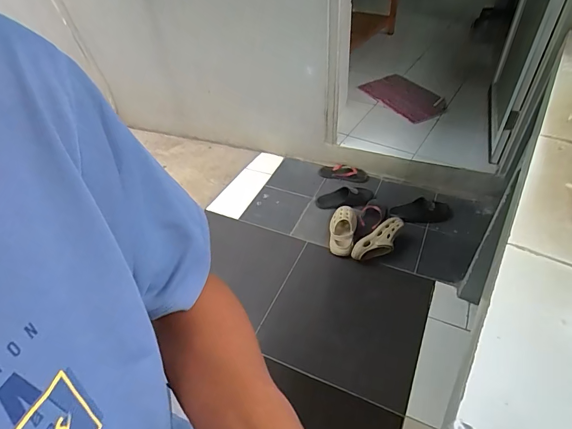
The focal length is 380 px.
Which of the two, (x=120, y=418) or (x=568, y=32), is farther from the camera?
(x=568, y=32)

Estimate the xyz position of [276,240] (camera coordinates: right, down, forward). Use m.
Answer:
(-0.047, 0.131, 1.876)

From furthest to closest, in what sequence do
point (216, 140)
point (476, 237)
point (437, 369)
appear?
point (216, 140) → point (476, 237) → point (437, 369)

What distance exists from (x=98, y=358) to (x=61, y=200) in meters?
0.101

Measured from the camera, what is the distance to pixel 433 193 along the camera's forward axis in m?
2.034

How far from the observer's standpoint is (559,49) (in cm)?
152.0

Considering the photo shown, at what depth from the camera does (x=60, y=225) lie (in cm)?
20.5

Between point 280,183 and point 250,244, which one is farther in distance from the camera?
point 280,183

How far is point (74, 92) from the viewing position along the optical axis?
0.214 meters

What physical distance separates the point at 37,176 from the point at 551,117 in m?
1.128

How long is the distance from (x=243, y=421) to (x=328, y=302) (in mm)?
1497

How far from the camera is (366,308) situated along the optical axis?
5.374 feet

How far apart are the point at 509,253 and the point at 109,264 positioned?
0.666 metres

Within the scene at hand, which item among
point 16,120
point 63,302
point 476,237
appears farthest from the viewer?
point 476,237

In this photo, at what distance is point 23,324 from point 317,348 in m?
1.509

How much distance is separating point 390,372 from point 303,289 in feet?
1.662

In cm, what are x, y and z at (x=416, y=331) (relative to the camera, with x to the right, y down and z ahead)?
(52.5, 47.3, 151.8)

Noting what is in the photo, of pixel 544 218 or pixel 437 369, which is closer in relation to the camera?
pixel 544 218

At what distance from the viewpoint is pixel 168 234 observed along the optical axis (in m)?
0.296

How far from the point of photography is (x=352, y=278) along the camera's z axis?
67.35 inches

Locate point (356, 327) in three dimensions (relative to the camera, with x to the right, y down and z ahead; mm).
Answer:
(300, 481, 1602)

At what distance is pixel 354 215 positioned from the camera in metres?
1.880

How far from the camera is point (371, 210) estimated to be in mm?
1921
